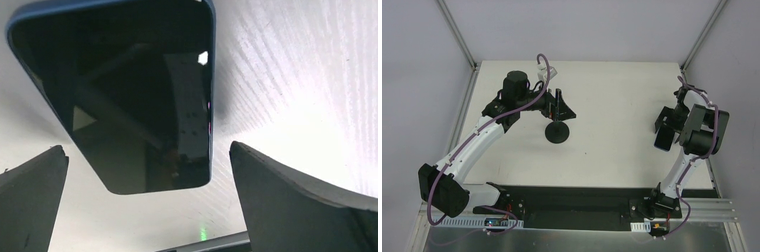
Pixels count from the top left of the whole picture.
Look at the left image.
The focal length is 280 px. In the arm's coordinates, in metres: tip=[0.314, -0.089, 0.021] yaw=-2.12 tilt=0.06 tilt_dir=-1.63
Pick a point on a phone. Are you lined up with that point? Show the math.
Phone: pixel (128, 82)
Spot straight below the gripper: (148, 144)
Error right in the image ≈ -0.007 m
Error up in the image ≈ 0.046 m
Image right, in the arm's axes = (cos(yaw), sin(yaw)) = (cos(-2.12), sin(-2.12)) = (-0.522, -0.853)
Image up, in the arm's axes = (-sin(yaw), cos(yaw)) = (0.853, -0.522)
Move = error right × image right + error up × image up = -0.007 × (-0.522, -0.853) + 0.046 × (0.853, -0.522) = (0.043, -0.018) m
New position = tip + move = (0.314, -0.089) + (0.043, -0.018) = (0.357, -0.107) m
Distance to move = √(0.043² + (-0.018)²) = 0.047 m
Lined up (within 0.02 m)? 0.047 ≥ 0.02, so no
